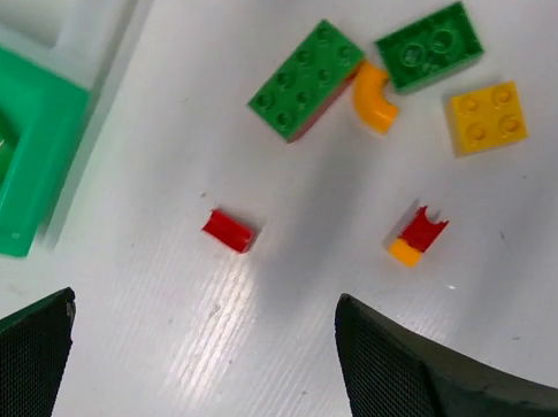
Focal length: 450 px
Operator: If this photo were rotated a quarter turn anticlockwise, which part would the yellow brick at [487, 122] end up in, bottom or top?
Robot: Top
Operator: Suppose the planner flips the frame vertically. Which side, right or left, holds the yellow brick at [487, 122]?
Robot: Right
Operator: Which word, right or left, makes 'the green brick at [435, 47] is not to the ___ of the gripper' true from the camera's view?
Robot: Left
